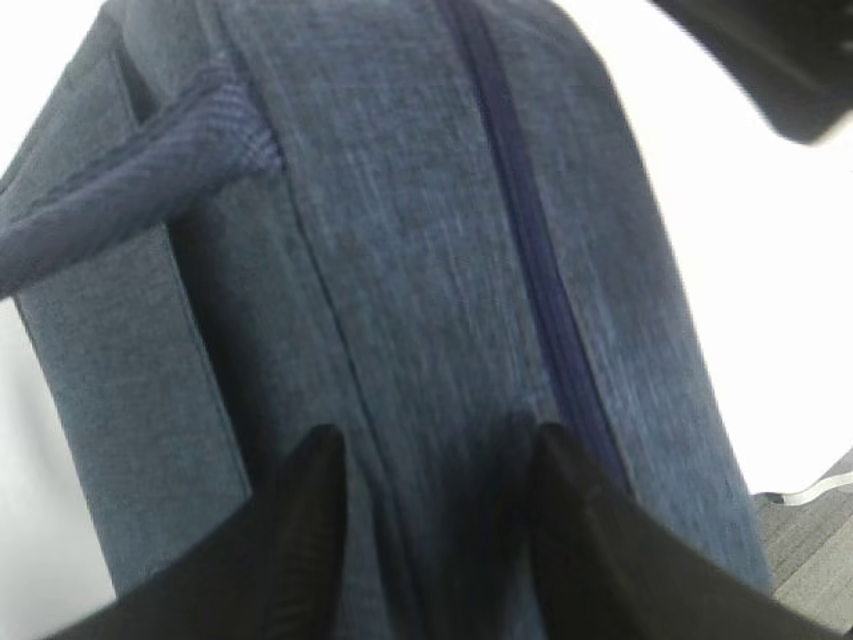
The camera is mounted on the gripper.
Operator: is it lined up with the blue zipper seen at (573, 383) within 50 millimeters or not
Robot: Yes
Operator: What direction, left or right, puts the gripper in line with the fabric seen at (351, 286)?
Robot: I'd say left.
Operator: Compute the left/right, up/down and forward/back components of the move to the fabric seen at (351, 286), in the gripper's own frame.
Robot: It's 16 millimeters to the left, 38 millimeters up and 7 millimeters forward.
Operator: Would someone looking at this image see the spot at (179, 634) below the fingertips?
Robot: Yes.
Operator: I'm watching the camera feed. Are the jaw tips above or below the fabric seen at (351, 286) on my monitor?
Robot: The jaw tips appear below the fabric seen at (351, 286) in the photo.
